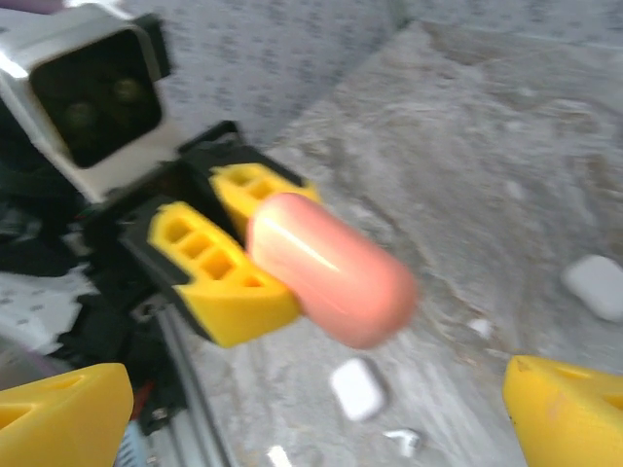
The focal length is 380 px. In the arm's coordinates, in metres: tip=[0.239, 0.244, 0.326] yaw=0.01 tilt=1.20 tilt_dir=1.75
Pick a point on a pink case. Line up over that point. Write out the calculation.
Pink case: pixel (355, 291)
Going straight down, the gripper lands: below the image
Gap right in the image ≈ 0.010 m
Gap up in the image ≈ 0.025 m
Image right, in the arm's axes = (cos(yaw), sin(yaw)) = (cos(0.01), sin(0.01)) = (1.000, 0.010)
Image up, in the arm's axes = (-sin(yaw), cos(yaw)) = (-0.010, 1.000)
Move = gap right · image right + gap up · image up = 0.010 · (1.000, 0.010) + 0.025 · (-0.010, 1.000) = (0.010, 0.025) m
Goal = tip + move = (0.239, 0.244) + (0.010, 0.025) = (0.249, 0.269) m
Length of the move = √(0.010² + 0.025²) = 0.027 m
Lined up to begin with (within 0.02 m)? 0.027 ≥ 0.02, so no
